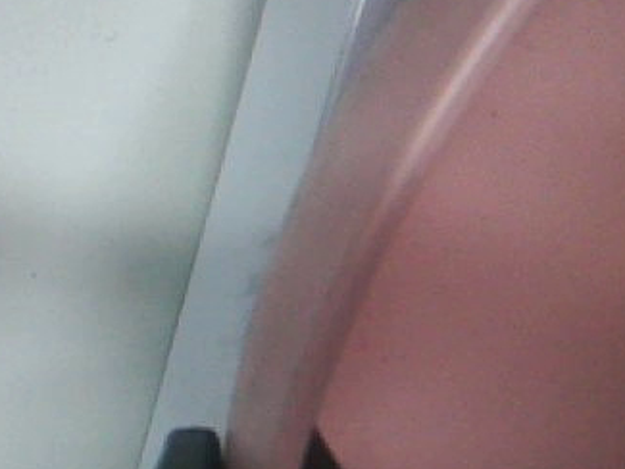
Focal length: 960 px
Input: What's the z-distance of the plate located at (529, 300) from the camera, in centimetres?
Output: 13.3 cm
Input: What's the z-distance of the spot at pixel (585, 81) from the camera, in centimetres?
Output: 12.2 cm
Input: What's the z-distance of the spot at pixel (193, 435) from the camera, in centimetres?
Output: 11.4 cm
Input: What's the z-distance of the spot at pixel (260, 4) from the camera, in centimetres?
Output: 17.8 cm
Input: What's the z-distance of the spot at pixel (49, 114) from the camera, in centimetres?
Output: 16.5 cm
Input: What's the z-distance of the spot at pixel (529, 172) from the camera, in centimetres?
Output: 12.4 cm
